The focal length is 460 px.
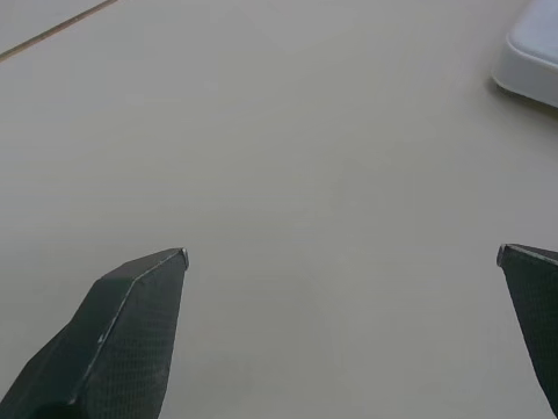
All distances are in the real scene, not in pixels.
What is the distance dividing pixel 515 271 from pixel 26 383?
0.090 metres

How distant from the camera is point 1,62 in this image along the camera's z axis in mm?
264

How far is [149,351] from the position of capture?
0.247ft

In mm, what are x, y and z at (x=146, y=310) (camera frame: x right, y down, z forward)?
(-22, 17, 76)

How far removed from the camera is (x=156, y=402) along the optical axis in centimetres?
7.7

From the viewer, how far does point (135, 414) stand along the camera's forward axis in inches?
2.68

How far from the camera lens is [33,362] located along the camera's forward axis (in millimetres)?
62

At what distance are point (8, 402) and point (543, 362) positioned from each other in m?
0.087

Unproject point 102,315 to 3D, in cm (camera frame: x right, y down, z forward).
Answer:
(-2.6, 1.5, 6.7)

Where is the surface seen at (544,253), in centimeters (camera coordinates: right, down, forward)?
(5.1, 0.8, 8.6)

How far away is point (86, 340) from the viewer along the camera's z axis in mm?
63

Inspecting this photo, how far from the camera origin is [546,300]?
0.082 metres

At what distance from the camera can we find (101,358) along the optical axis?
61mm

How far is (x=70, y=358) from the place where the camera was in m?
0.060

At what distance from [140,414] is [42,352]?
0.059 feet
